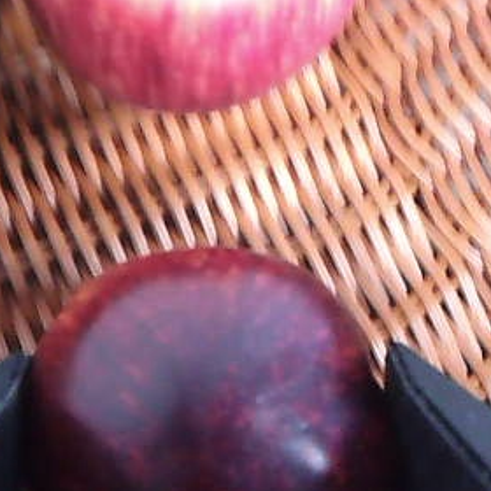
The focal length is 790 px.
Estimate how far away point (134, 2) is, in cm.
13.0
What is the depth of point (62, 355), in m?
0.108
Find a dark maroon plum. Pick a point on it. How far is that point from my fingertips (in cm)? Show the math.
Where the fingertips would meet: at (219, 371), depth ≈ 12.3 cm
Dark maroon plum: at (213, 442), depth ≈ 9.5 cm
Ahead = object depth − fingertip depth = 9.5 − 12.3 = -2.8 cm
Right of the fingertips ≈ -0.1 cm
Down from the fingertips ≈ 0.2 cm
Distance = √(ahead² + right² + down²) = √((-2.8)² + (-0.1)² + 0.2²) = 2.8 cm
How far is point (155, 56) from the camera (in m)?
0.135
